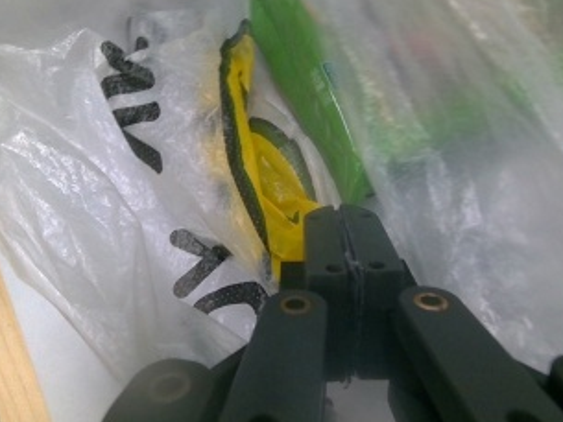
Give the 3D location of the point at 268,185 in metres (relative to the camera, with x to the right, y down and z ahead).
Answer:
(-0.004, -0.008, 0.124)

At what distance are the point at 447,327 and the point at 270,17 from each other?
145 mm

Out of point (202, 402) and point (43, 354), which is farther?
point (43, 354)

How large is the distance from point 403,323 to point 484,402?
0.060ft

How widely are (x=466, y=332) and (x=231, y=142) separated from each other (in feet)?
0.316

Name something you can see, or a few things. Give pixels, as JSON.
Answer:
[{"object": "bag", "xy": [78, 179]}]

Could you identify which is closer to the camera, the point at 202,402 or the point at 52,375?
the point at 202,402

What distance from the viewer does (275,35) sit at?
162mm

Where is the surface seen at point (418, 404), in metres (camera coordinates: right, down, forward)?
(0.023, 0.032, 0.065)

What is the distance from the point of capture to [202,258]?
4.92 inches

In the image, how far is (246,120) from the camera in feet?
0.465

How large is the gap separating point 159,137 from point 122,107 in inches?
0.93

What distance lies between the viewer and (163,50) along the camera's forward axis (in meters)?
0.178

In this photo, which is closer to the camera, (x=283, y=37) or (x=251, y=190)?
(x=251, y=190)

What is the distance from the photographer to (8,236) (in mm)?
154

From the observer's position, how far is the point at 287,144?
0.454 ft

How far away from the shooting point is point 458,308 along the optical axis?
0.066m

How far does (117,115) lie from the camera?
17.1 cm
